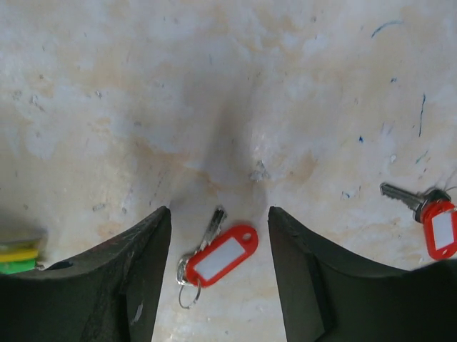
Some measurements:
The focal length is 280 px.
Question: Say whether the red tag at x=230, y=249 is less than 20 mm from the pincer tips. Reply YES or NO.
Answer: NO

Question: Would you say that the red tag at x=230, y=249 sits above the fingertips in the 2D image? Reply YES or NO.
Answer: NO

